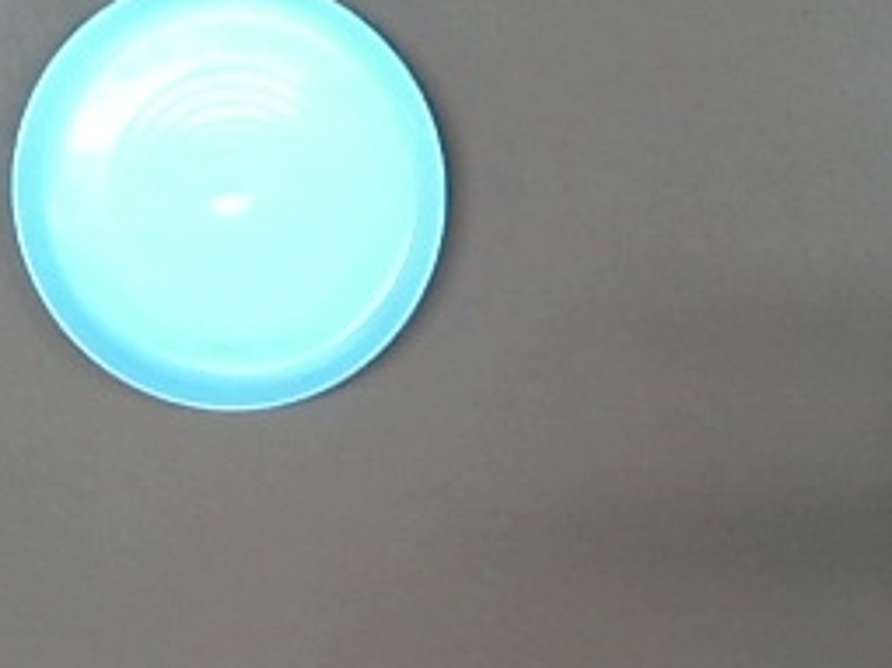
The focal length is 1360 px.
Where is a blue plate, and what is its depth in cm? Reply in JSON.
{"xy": [225, 166], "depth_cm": 59.0}
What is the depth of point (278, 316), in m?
0.601
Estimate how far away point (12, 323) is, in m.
0.608
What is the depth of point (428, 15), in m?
0.583
